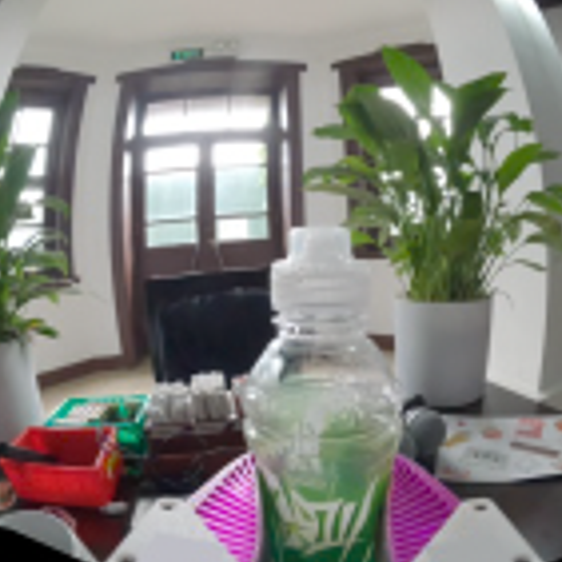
The camera is separated from the surface at <400, 69> by 489 millimetres.
Measured from the camera, the closer of the surface at <540, 396> and the wooden door near <201, 169> is the surface at <540, 396>.
The estimated distance from the surface at <141, 237> to the wooden door near <201, 169> is 924 millimetres.
The additional distance from the camera to the surface at <141, 237>, beyond the surface at <336, 428>, is 3333 millimetres.
The scene depth at the surface at <432, 304> is 435 millimetres.
The distance between the lens and the surface at <81, 384> is 2686 millimetres.
